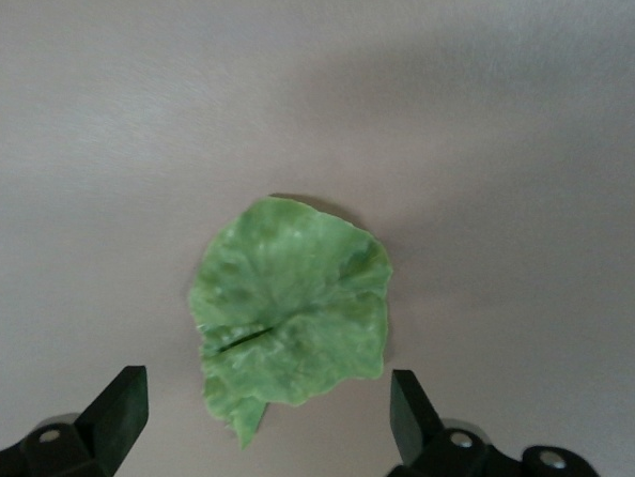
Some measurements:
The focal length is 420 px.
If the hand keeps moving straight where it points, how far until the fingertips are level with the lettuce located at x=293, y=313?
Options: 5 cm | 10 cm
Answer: 5 cm
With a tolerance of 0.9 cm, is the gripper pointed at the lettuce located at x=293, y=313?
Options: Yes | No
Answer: No
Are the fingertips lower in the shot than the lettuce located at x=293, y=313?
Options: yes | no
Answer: yes
